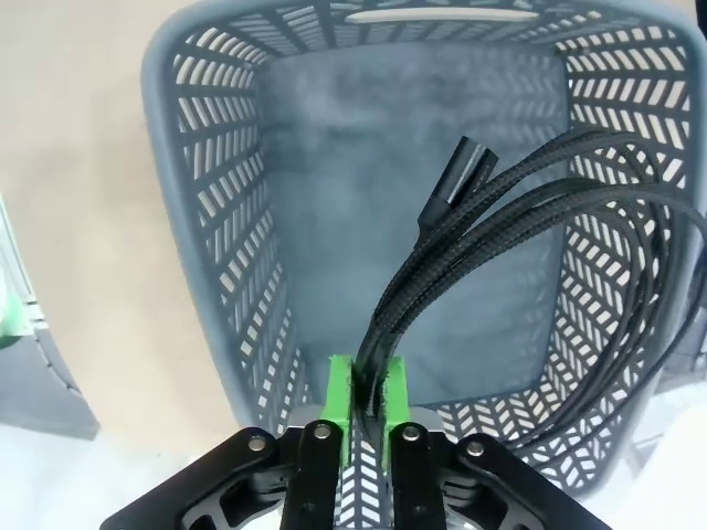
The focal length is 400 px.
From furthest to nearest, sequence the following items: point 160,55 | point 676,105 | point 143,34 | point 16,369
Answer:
1. point 16,369
2. point 143,34
3. point 676,105
4. point 160,55

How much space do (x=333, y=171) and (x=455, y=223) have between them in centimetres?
14.5

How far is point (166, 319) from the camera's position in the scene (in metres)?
0.292

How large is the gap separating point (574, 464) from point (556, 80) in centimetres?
27.2

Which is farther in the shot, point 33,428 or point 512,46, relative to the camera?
point 33,428

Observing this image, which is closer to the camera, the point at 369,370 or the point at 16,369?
the point at 369,370

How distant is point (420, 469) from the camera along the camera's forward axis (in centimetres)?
8.4

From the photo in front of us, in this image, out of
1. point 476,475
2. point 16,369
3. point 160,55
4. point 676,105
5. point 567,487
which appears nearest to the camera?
point 476,475

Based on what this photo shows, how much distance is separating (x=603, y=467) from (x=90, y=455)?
6.020 ft

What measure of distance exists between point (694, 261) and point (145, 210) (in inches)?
13.05

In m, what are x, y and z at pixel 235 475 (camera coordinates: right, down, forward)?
(-0.029, 0.048, 0.084)

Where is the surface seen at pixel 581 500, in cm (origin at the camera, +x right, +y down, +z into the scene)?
(16.3, 16.7, 22.8)

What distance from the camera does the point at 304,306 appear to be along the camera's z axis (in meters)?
0.283

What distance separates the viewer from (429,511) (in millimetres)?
70

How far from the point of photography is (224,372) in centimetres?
15.9

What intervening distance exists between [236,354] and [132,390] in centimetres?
23.9

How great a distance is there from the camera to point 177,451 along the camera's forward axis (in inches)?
14.19

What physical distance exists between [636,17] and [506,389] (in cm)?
29.9

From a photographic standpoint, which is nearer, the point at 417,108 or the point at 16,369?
the point at 417,108

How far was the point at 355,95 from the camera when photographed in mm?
223

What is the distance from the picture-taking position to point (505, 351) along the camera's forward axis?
0.307 meters

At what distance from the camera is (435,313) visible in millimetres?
289

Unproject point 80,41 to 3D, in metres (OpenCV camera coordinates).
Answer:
(-0.192, -0.160, 0.196)
